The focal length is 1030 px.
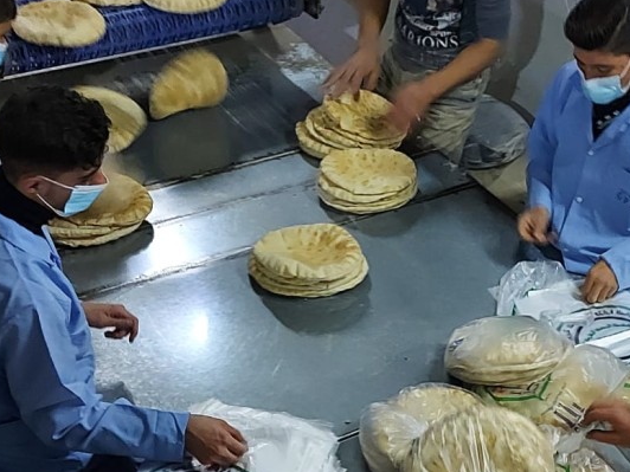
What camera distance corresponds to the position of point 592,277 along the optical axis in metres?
2.73

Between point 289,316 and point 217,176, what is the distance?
850 mm

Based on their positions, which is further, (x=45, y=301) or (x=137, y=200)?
(x=137, y=200)

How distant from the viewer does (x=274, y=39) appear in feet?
14.4

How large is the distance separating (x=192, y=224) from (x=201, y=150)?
1.68 feet

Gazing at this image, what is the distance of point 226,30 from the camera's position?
12.3 feet

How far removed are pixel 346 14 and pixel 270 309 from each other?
369 centimetres

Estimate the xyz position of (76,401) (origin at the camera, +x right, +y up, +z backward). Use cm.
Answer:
(-48, -33, -216)

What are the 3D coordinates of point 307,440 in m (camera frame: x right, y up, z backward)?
(-0.01, -0.45, -2.30)

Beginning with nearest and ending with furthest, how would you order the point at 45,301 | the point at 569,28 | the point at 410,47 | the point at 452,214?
the point at 45,301 → the point at 569,28 → the point at 452,214 → the point at 410,47

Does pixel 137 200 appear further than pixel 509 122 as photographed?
No

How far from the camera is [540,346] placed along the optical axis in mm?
2400

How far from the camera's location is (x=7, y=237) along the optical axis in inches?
82.1

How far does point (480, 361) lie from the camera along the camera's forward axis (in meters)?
2.41

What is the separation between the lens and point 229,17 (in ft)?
12.2

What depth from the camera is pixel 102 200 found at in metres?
3.11

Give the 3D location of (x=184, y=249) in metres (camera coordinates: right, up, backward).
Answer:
(-0.38, -0.04, -3.11)

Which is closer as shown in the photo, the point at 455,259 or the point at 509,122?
the point at 455,259

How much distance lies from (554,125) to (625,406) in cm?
111

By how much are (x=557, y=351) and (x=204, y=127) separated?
1841 mm

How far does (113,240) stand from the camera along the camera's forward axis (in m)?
3.12

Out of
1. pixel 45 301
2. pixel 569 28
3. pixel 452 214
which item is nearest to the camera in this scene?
pixel 45 301

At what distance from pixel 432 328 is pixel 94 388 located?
0.90m
